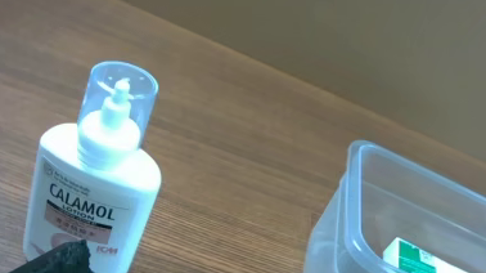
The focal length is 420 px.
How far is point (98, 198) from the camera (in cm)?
20.0
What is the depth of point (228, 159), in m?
0.400
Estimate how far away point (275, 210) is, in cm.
37.1
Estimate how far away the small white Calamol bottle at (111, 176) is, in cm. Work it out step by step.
Actual span ≈ 5.8 cm
Edges: (39, 149), (157, 193)
Span in the image = √((157 - 39)² + (193 - 149)²) = 126 px
Depth = focal length × actual span / span in the image = 420 × 5.8 / 126 = 19.3 cm
